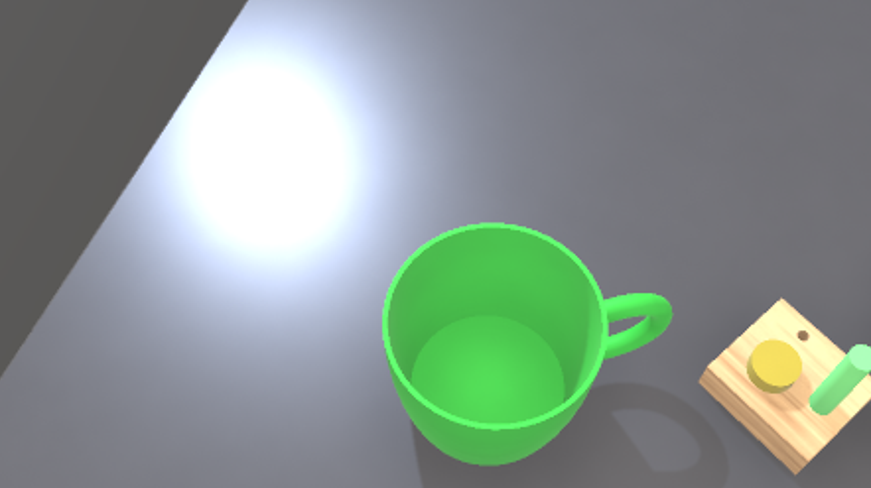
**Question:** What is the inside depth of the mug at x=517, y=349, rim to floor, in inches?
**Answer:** Around 2.9 inches.

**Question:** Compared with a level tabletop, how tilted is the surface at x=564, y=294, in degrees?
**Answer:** Around 85 degrees.

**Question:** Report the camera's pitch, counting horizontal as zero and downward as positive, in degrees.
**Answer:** Around 62 degrees.

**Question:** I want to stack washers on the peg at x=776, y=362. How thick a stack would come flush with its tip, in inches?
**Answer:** Around 0.4 inches.

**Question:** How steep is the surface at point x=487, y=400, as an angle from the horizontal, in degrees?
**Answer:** Around 0 degrees.

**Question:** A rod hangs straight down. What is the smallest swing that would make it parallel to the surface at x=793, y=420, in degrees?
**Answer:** Around 90 degrees.

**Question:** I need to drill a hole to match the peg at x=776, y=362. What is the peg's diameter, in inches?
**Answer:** Around 0.9 inches.

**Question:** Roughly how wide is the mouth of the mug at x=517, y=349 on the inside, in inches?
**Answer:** Around 3.5 inches.

